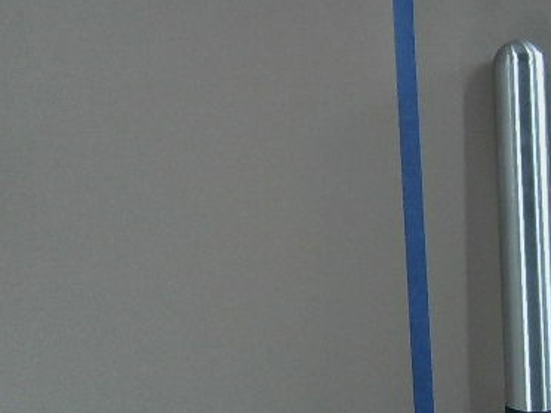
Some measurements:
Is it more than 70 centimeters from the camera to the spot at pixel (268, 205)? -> No.
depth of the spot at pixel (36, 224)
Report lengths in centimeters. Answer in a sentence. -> The spot at pixel (36, 224) appears at a camera distance of 33.5 centimeters.
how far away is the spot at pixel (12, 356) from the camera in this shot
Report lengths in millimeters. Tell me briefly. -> The depth of the spot at pixel (12, 356) is 338 millimeters.
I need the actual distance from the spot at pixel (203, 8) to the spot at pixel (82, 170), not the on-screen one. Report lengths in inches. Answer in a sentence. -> A string stretched from the spot at pixel (203, 8) to the spot at pixel (82, 170) would measure 3.8 inches.
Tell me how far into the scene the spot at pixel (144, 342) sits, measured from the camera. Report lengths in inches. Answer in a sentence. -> From the viewpoint of this photo, the spot at pixel (144, 342) is 13.3 inches away.
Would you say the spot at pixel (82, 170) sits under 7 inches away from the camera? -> No.
